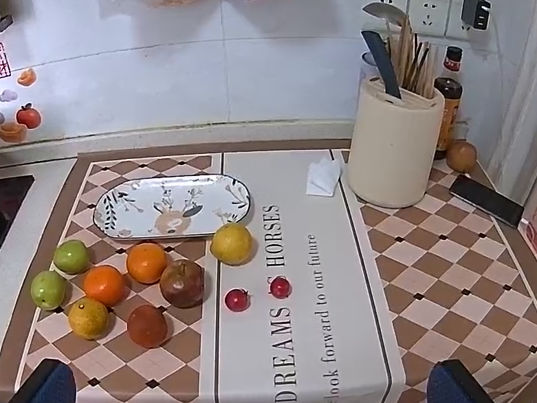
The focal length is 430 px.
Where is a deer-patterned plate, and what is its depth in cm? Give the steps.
Position in the image: (198, 203)
Edge pixels: (94, 211), (250, 203)
Span in the image = sqrt((250 - 94)^2 + (211 - 203)^2) = 156 px
Real span ≈ 28.0 cm
Depth = focal length * real span / span in the image = 430 * 28.0 / 156 = 77.2 cm
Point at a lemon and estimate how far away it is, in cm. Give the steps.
Position in the image: (232, 243)
Edge pixels: (213, 237), (252, 250)
Span in the image = sqrt((252 - 213)^2 + (250 - 237)^2) = 41 px
Real span ≈ 6.2 cm
Depth = focal length * real span / span in the image = 430 * 6.2 / 41 = 65.0 cm
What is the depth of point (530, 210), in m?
0.798
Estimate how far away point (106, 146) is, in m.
0.890
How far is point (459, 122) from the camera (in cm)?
87.8
